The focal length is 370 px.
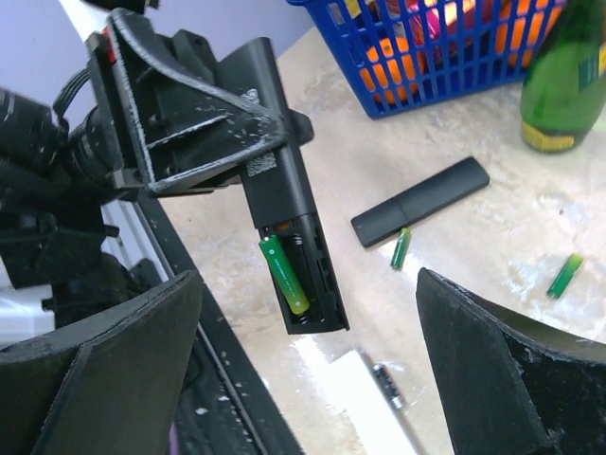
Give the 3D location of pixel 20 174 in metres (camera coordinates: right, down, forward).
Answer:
(-0.183, -0.037, 0.232)

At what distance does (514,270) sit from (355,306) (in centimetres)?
15.7

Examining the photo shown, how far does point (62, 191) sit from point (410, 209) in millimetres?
316

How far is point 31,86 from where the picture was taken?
0.483 m

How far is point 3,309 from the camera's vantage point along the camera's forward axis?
0.309 metres

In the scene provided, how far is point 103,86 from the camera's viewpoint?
20.1 cm

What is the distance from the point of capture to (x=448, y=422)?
4.48 inches

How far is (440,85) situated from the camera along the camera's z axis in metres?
0.430

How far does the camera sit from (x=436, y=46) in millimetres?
382

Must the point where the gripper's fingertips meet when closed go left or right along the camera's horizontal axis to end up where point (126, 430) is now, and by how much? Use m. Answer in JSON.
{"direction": "left", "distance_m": 0.043}

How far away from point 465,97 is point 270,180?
0.361 metres

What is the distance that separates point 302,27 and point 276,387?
1.822ft

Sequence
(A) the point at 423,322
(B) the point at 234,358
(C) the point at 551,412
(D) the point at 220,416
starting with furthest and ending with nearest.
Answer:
(B) the point at 234,358 → (D) the point at 220,416 → (A) the point at 423,322 → (C) the point at 551,412

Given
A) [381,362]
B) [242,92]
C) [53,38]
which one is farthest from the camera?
[53,38]

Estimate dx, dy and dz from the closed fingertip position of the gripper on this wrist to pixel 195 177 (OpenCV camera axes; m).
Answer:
(-0.058, -0.047, 0.044)

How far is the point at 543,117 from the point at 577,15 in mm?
91

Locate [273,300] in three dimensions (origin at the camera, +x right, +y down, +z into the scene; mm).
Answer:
(-43, 78, 431)

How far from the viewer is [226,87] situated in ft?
0.624

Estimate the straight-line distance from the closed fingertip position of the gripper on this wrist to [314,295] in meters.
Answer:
0.042

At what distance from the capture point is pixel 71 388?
6.9 centimetres

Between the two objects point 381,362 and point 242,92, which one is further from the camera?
point 381,362

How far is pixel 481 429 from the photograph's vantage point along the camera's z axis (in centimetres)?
9.2

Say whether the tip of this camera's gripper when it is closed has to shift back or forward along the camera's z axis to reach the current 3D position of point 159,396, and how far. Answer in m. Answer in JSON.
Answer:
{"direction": "back", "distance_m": 0.041}

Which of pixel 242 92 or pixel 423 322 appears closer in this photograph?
pixel 423 322

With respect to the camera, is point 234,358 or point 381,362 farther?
point 234,358

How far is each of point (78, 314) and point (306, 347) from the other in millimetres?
222

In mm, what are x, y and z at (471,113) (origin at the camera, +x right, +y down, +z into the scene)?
(189, -141, 435)
